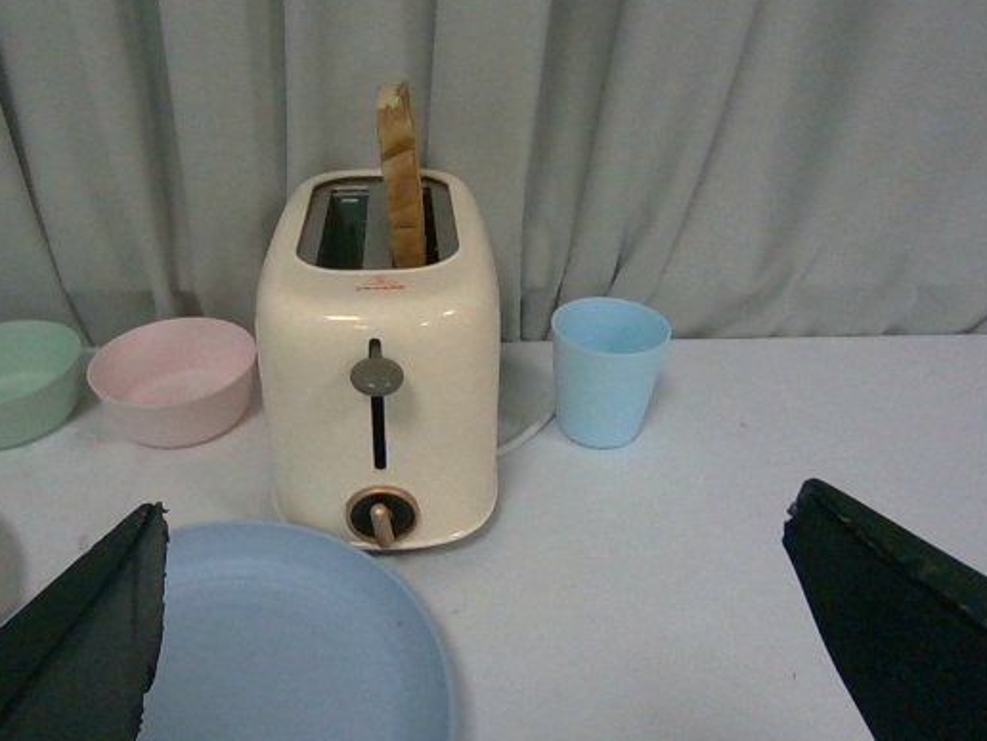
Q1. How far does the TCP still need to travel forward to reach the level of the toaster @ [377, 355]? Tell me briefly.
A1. The toaster @ [377, 355]: 23.4 cm.

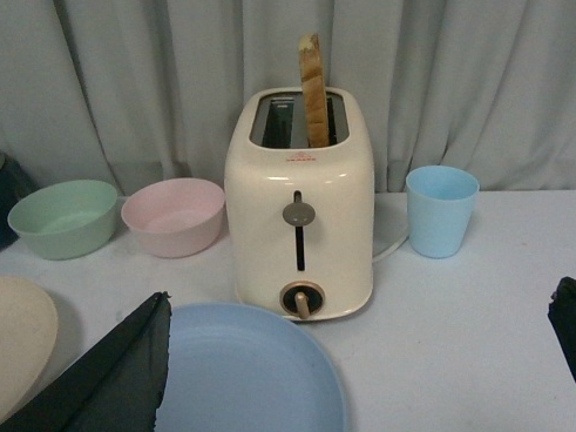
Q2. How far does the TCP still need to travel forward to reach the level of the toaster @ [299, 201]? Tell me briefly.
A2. The toaster @ [299, 201]: 23.4 cm.

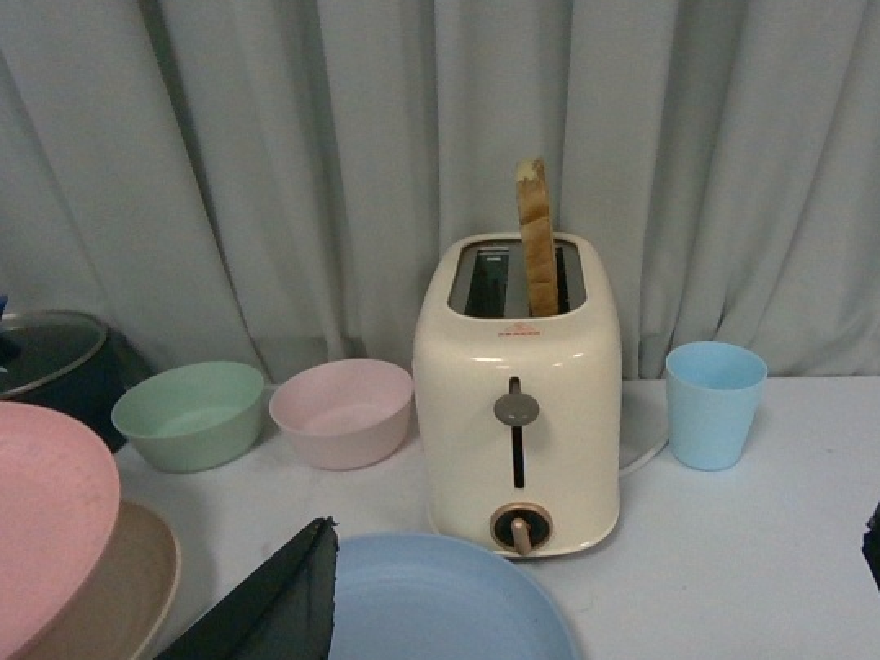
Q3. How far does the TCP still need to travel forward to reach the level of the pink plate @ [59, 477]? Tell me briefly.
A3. The pink plate @ [59, 477]: 23.6 cm.

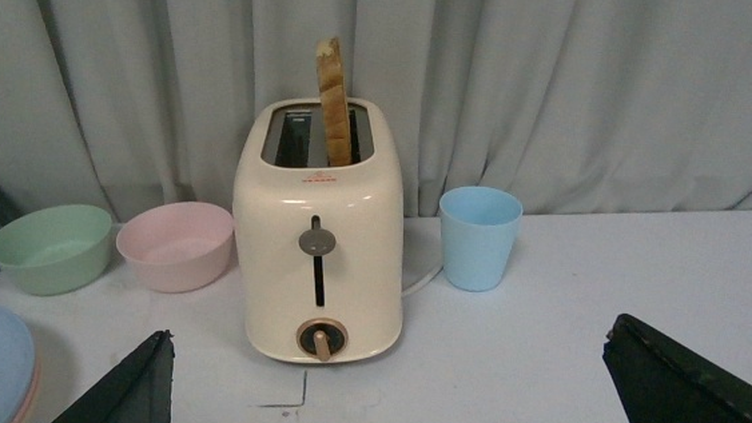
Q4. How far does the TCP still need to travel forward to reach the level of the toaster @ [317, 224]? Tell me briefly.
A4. The toaster @ [317, 224]: 23.4 cm.

